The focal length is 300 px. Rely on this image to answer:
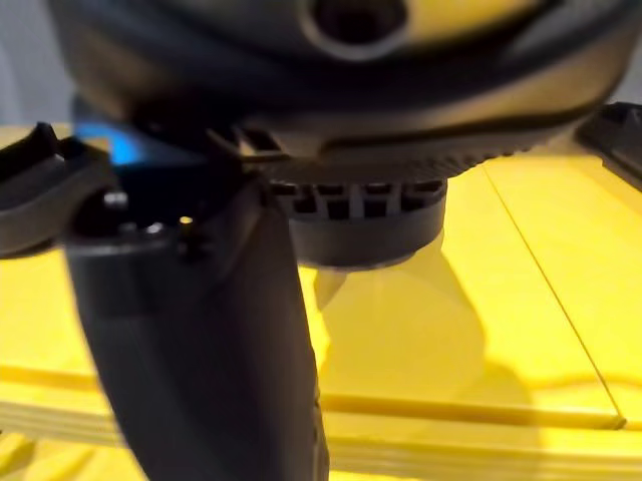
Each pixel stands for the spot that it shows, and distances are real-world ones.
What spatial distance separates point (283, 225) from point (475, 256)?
189 mm

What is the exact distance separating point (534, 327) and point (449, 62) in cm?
17.5

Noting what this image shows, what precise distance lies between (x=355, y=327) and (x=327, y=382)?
36 millimetres

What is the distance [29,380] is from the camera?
15.8 centimetres

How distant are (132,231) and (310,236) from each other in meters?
0.097

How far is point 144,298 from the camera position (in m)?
0.043

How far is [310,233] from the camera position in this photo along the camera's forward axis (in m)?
0.138

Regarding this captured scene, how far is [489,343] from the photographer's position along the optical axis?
0.163m

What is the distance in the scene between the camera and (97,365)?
0.149 feet

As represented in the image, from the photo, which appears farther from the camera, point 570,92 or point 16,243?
point 16,243

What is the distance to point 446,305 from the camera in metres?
0.183

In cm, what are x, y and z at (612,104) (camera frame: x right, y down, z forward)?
(32.8, -16.3, 34.4)

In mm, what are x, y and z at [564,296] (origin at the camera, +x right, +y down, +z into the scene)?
(143, 31, 184)

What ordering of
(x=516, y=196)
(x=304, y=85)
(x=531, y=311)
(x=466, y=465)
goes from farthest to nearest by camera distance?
(x=516, y=196) > (x=531, y=311) > (x=466, y=465) > (x=304, y=85)

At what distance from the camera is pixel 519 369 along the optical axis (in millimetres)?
151

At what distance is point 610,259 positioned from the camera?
0.205 m

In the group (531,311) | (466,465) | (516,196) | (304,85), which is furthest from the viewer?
(516,196)

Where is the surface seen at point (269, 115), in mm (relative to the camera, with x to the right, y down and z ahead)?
(-9, -21, 49)

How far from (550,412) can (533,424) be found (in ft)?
0.035

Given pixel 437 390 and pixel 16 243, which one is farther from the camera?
pixel 16 243

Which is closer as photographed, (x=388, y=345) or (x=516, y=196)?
(x=388, y=345)

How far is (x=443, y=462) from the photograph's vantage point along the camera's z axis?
125mm

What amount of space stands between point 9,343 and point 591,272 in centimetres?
36.2
